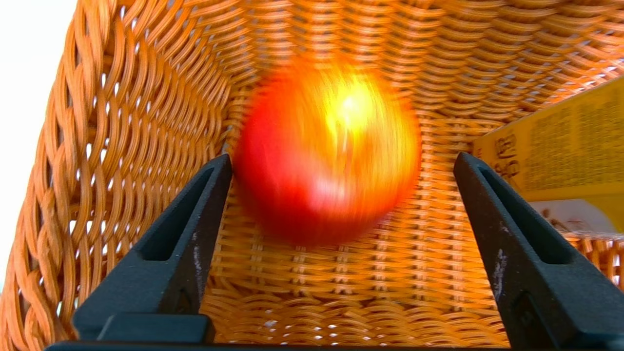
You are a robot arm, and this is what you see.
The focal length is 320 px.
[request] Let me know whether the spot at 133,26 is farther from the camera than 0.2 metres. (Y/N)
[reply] N
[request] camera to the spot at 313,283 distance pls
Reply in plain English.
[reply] The camera is 0.174 metres from the spot at 313,283.
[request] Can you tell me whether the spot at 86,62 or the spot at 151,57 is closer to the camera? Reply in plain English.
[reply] Closer: the spot at 86,62
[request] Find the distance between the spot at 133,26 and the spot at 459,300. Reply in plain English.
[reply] Estimated: 0.204 metres.
